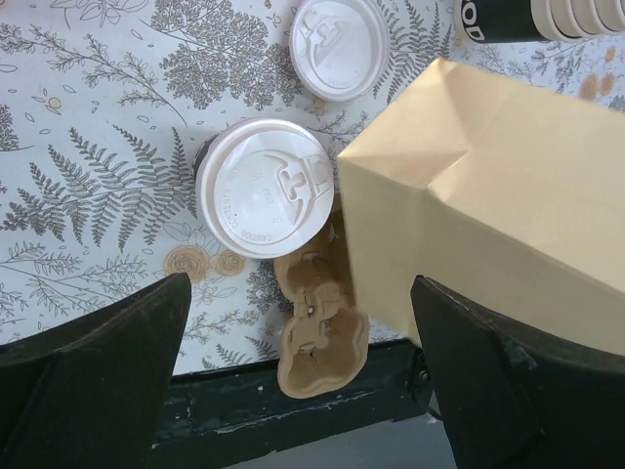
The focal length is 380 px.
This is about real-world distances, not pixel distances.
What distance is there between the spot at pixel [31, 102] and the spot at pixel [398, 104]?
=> 25.0 cm.
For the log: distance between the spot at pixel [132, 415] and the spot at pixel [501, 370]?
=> 9.2 cm.
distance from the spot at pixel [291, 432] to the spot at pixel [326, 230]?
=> 25.5 cm.
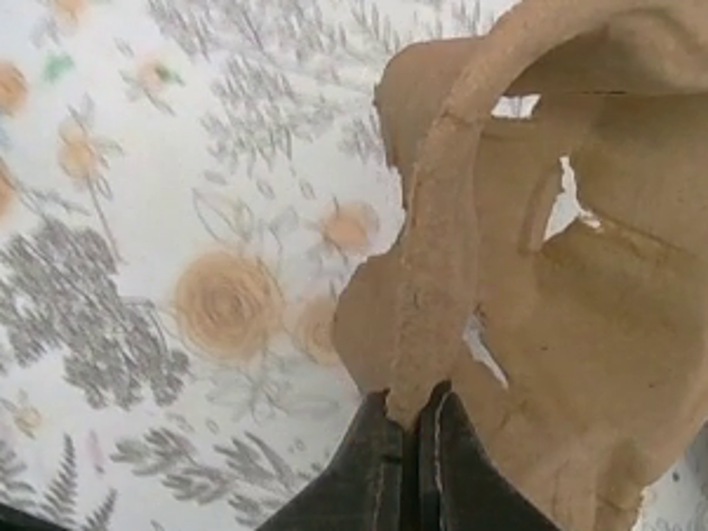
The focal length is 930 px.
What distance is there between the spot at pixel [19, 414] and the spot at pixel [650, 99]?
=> 28.7 cm.
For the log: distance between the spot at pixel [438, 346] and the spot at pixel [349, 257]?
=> 21.2 cm.
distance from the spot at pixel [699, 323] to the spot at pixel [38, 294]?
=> 26.8 cm.
